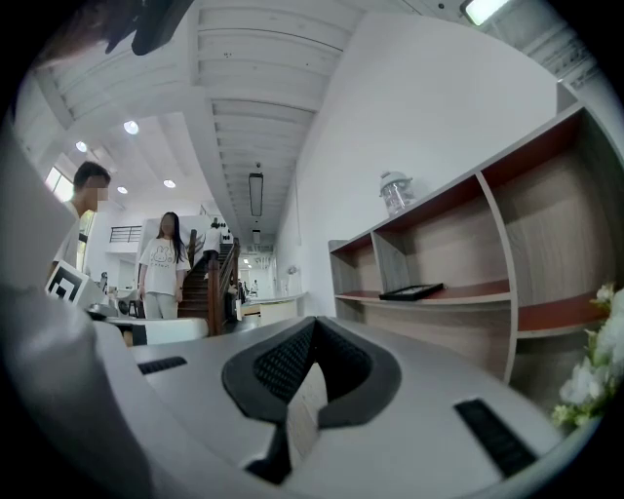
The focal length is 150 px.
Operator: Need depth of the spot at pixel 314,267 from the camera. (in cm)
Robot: 128.3 centimeters
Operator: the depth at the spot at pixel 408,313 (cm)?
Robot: 42.4 centimeters
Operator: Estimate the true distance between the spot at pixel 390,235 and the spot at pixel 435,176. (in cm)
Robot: 22.7 centimeters
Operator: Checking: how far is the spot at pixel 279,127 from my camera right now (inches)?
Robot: 55.8 inches
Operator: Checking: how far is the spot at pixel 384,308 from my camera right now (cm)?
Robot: 52.5 centimeters
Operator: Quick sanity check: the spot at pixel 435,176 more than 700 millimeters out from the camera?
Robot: No
